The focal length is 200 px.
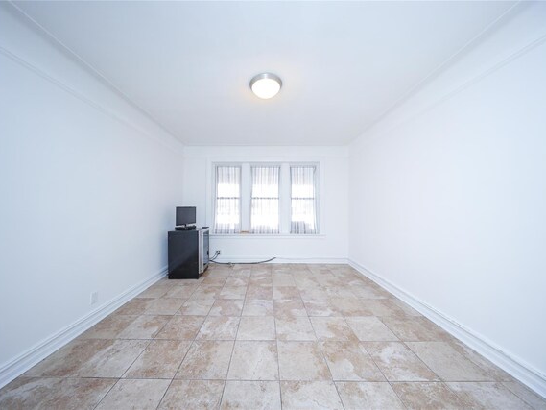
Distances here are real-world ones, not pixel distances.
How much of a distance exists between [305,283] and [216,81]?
10.1 feet

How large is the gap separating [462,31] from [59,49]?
3282 mm

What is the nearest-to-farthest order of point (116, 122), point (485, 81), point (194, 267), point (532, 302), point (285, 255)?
1. point (532, 302)
2. point (485, 81)
3. point (116, 122)
4. point (194, 267)
5. point (285, 255)

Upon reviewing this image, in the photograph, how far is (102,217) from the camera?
6.95ft

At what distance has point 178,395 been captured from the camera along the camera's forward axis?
128 centimetres

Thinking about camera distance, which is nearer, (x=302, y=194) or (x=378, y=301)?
(x=378, y=301)

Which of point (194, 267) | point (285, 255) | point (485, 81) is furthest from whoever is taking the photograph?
point (285, 255)

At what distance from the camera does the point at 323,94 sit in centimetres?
237

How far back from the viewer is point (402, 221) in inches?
107

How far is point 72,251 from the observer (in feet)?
5.83

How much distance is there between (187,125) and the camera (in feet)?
10.5

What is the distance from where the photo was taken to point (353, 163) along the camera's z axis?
4147mm

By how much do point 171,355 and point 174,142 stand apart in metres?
3.46

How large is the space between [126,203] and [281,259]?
304 centimetres

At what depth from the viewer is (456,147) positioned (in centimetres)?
197

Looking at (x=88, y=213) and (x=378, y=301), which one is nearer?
(x=88, y=213)

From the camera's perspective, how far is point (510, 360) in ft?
5.06

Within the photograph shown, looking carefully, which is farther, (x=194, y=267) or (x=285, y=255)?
(x=285, y=255)

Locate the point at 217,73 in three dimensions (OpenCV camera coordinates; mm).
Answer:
(-567, -1316, 1951)

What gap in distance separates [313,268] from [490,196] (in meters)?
2.90

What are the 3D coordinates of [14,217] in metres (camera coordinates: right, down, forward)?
(-1.88, 0.09, 1.35)

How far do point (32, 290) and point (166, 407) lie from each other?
1.38 metres

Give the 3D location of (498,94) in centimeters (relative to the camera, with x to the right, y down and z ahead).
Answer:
(179, -88, 164)
